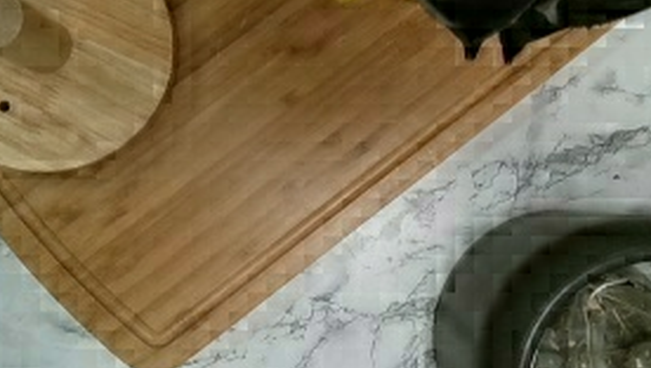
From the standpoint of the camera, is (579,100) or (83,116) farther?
(579,100)

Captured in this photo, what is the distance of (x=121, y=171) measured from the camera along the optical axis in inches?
17.24

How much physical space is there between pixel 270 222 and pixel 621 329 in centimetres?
20.8

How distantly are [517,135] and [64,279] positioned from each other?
289 mm

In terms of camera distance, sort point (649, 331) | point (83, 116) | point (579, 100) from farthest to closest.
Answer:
point (579, 100) > point (83, 116) > point (649, 331)

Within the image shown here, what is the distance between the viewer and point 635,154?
459 mm

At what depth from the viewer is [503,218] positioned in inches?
18.01

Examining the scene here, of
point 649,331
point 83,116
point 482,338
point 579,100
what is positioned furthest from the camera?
point 579,100

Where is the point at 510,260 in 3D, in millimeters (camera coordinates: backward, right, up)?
(-361, 93, -38)

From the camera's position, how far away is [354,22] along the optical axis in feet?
1.449

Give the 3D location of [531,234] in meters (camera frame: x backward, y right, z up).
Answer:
(-0.387, 0.111, -0.027)

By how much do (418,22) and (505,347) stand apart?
0.213m

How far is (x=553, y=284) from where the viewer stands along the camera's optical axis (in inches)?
12.53

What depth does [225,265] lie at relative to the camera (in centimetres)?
43.7

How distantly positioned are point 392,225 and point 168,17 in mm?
182

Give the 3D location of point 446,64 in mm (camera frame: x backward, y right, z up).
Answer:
(-444, 75, 73)

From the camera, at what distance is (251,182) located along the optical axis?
438 millimetres

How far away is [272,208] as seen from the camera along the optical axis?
438mm

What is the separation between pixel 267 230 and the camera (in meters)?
0.437

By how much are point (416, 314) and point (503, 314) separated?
0.134 meters

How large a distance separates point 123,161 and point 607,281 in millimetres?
278

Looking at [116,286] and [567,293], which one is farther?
[116,286]

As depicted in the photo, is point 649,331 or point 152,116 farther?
point 152,116
